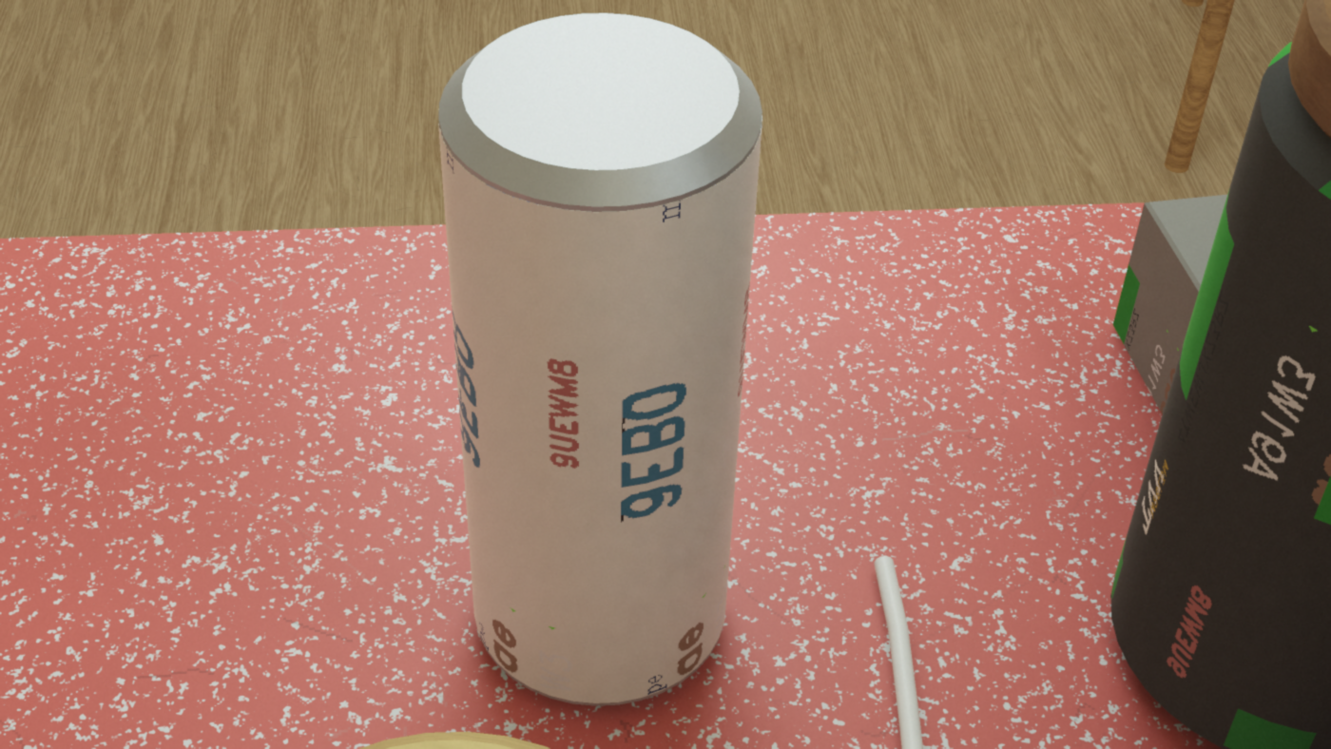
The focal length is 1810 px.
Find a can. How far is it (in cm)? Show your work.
Location: (600, 344)
Endpoints: (454, 349), (742, 369)
Apparent size = √((742 − 454)² + (369 − 349)²) = 289 px
True size ≈ 5.1 cm
Distance = focal length × true size ÷ apparent size = 1810 × 5.1 ÷ 289 = 31.9 cm
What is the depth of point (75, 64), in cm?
220.5
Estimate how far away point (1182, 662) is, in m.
0.35
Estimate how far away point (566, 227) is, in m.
0.28
